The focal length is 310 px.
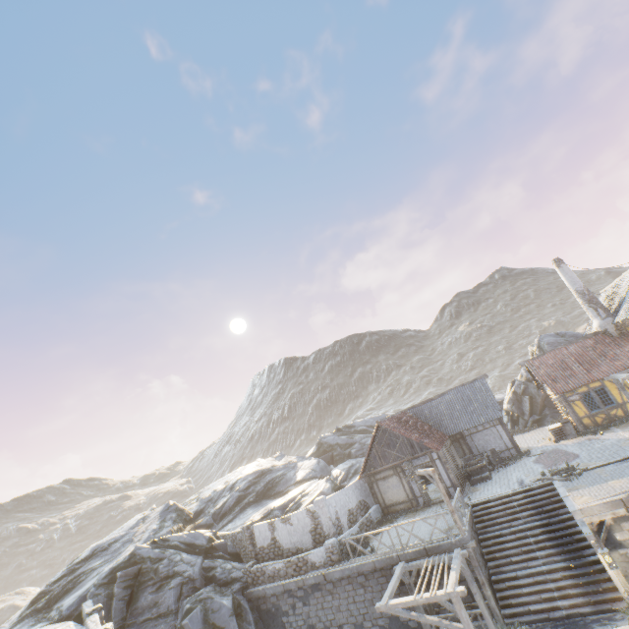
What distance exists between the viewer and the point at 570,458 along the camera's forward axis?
18.5 meters

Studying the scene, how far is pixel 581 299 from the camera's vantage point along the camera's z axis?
2466cm

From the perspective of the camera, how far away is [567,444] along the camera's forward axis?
21.2 m

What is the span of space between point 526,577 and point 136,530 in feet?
93.1

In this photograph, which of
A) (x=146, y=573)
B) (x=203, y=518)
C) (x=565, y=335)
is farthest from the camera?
(x=565, y=335)

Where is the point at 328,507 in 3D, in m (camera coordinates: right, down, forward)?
(0.88, 11.90, 19.38)

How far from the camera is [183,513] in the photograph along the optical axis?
29.0 m

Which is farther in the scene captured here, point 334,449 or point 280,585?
point 334,449

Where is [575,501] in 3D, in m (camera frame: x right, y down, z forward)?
(11.17, 8.01, 13.46)

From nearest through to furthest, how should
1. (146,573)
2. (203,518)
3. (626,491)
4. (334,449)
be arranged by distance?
(626,491) → (146,573) → (203,518) → (334,449)

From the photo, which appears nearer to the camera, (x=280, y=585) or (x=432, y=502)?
(x=280, y=585)

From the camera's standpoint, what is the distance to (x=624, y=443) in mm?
17297

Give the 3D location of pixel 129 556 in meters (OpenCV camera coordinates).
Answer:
(-12.02, 15.72, 20.41)

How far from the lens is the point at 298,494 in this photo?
28.0 m

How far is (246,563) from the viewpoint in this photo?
2116cm

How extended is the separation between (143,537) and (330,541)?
53.9 ft

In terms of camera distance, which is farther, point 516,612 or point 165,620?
point 165,620

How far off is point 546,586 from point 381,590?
7259 millimetres

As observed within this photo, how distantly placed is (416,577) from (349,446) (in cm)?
2532

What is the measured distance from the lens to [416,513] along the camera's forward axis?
2028 centimetres

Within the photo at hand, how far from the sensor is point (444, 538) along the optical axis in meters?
14.8

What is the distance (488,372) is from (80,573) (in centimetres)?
7700

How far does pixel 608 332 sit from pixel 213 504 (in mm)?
37121
